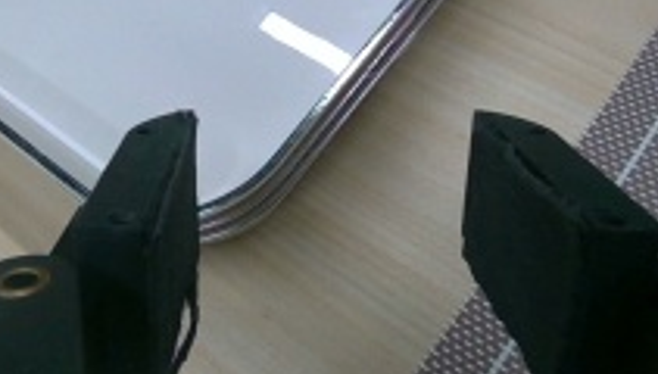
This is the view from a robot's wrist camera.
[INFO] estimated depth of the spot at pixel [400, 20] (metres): 0.156
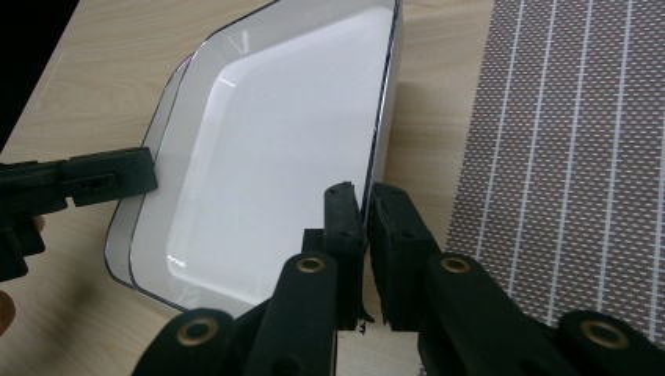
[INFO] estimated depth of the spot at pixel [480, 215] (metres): 0.135
